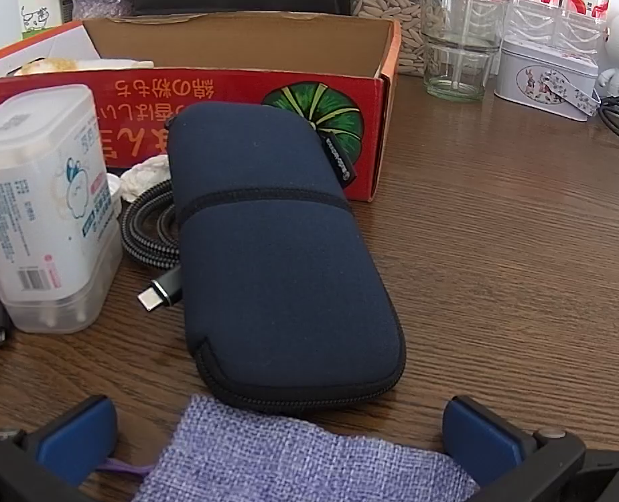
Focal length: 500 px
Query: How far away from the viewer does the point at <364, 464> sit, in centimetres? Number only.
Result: 13.3
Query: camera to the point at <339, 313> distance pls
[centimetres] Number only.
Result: 15.3
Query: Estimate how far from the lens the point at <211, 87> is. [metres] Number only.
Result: 0.244
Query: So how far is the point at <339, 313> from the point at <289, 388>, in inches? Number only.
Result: 1.1
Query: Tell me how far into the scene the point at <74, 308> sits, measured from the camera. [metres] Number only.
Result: 0.176
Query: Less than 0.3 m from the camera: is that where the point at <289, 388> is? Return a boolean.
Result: true
